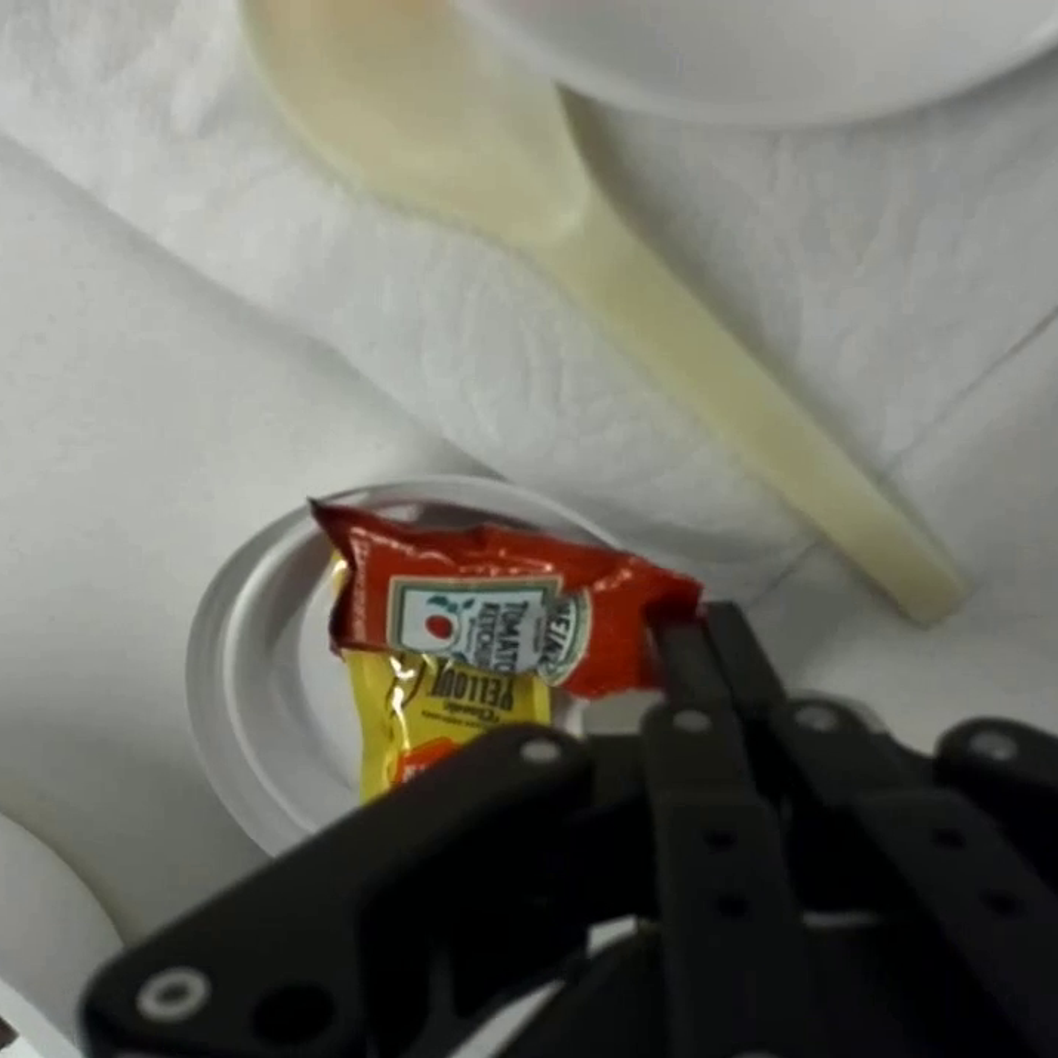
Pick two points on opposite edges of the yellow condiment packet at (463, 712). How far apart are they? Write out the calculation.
True size ≈ 3.1 cm
Edge pixels: (359, 726), (552, 701)
Size in the image = sqrt((552 - 359)^2 + (726 - 701)^2) = 195 px
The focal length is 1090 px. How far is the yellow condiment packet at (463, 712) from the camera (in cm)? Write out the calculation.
Distance = focal length * true size / size in the image = 1090 * 3.1 / 195 = 17.3 cm
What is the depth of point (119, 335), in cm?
18.2
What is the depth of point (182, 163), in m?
0.160
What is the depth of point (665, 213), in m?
0.159
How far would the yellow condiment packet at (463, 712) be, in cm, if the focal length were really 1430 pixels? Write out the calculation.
Distance = focal length * true size / size in the image = 1430 * 3.1 / 195 = 22.7 cm
